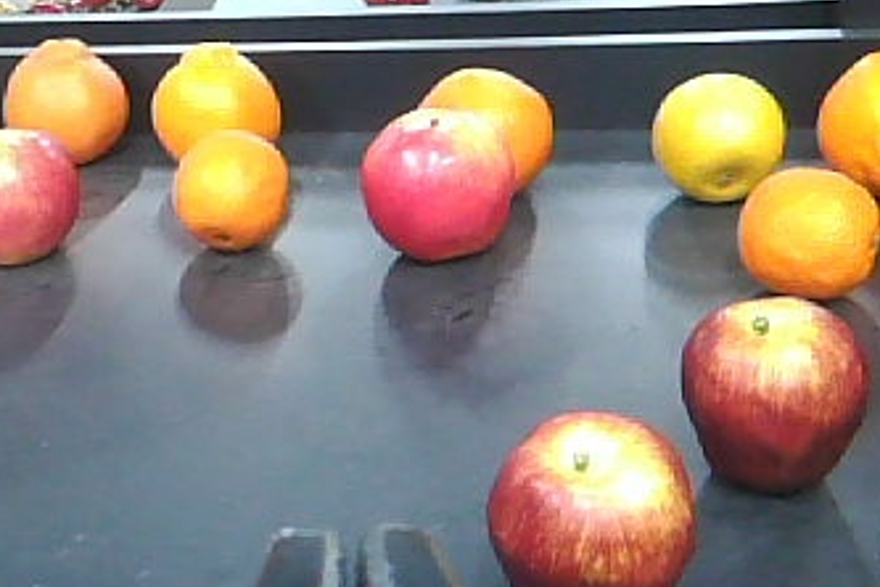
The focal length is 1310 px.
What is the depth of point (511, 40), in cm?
101.6
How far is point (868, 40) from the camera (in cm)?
95.0
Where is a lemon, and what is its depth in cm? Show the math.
Location: (720, 128)
Edge pixels: (671, 179), (762, 88)
Size in the image = sqrt((762 - 671)^2 + (179 - 88)^2) = 129 px
Physical size: about 8.0 cm
Distance = focal length * physical size / size in the image = 1310 * 8.0 / 129 = 81.2 cm
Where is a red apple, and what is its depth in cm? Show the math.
Location: (590, 501)
Edge pixels: (487, 523), (696, 523)
Size in the image = 696 - 487 = 209 px
Physical size: about 7.3 cm
Distance = focal length * physical size / size in the image = 1310 * 7.3 / 209 = 45.8 cm
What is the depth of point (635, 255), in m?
0.805
